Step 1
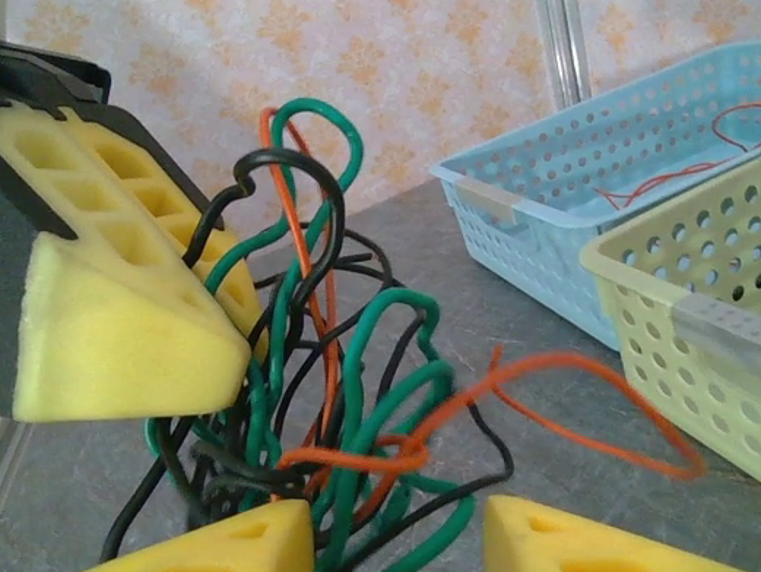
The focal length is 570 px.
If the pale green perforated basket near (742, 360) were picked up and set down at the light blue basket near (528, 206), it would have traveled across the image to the left.
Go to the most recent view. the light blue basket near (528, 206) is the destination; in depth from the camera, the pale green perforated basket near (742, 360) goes farther
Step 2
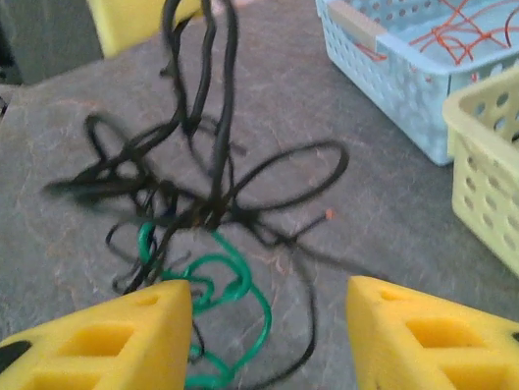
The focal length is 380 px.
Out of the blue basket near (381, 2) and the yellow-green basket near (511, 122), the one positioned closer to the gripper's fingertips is the yellow-green basket.
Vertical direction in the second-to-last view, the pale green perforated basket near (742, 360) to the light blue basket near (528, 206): up.
